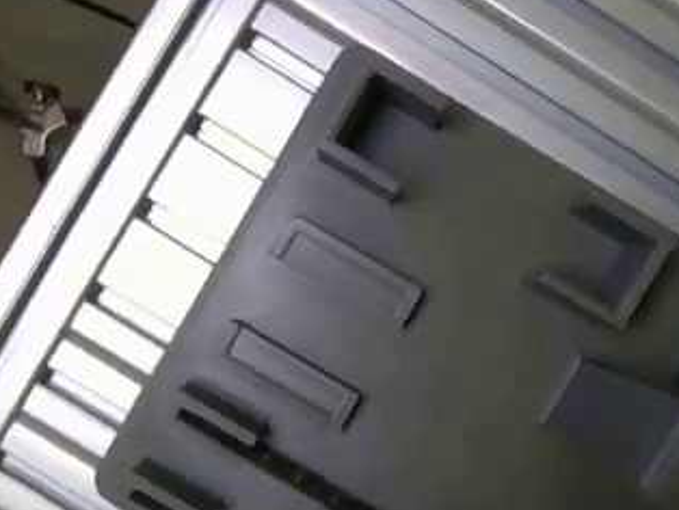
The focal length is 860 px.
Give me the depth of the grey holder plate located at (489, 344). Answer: 13.1 inches
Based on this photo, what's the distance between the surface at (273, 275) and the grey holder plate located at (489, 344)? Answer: 3.5 inches
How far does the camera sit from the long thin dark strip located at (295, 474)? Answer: 12.8 inches
